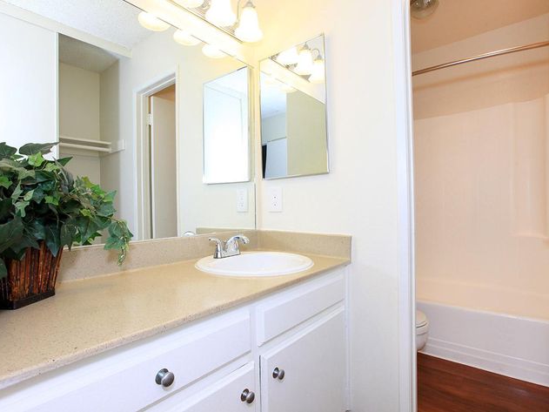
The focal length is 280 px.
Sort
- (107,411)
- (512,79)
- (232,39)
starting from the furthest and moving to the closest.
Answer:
(512,79) > (232,39) > (107,411)

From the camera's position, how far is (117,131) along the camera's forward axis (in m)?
1.11

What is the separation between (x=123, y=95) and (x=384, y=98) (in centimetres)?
107

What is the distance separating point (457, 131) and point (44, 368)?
286 cm

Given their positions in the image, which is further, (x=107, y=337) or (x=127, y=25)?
(x=127, y=25)

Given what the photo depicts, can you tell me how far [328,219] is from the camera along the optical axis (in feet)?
4.51

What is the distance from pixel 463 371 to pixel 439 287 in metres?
0.78

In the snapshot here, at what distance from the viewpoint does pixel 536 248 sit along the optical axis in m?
2.08

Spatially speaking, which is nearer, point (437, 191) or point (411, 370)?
point (411, 370)

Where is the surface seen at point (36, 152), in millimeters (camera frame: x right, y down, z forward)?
(-626, -139, 746)

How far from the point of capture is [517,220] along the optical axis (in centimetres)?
216

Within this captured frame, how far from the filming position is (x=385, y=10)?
1202mm

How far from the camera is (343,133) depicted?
133 cm

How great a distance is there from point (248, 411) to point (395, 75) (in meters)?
1.31

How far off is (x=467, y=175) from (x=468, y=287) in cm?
92

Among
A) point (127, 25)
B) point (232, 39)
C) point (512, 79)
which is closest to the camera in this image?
point (127, 25)

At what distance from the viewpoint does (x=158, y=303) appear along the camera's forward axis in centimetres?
74

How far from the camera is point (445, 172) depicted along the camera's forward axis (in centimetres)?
247

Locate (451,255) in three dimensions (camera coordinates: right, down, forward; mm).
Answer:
(1517, 424, 2434)

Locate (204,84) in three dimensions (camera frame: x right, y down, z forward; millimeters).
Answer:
(-363, -631, 1484)

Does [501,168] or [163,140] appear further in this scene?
[501,168]

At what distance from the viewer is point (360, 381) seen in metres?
1.28

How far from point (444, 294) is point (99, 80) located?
272 cm
